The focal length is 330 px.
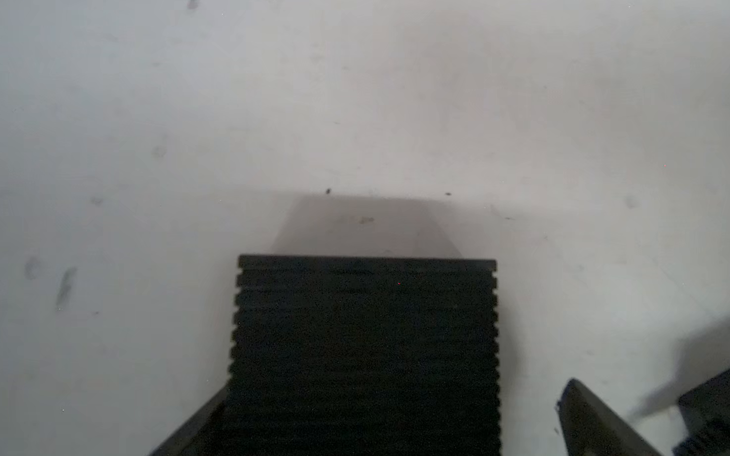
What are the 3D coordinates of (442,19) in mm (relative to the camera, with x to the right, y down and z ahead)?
(31, -77, 124)

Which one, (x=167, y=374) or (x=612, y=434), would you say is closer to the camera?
(x=612, y=434)

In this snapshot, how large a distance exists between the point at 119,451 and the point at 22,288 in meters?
0.051

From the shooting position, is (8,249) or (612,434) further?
(8,249)

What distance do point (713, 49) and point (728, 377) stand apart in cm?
12.8

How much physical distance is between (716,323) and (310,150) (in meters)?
0.158

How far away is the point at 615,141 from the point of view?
119mm

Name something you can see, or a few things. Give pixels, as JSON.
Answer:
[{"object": "switch", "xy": [366, 378]}]

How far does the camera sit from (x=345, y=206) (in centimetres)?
11.3

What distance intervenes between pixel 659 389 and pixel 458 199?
0.093m

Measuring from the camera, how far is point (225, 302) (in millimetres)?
109

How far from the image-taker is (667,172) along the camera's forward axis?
11.7 cm

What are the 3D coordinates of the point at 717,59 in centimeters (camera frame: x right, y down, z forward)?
(15.6, -6.9, 12.6)

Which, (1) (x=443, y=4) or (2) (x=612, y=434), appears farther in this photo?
(1) (x=443, y=4)

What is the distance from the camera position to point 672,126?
12.1 cm

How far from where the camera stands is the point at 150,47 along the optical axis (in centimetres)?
11.8

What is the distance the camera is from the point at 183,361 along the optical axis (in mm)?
107

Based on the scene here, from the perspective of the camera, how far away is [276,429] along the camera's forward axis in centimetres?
8.1
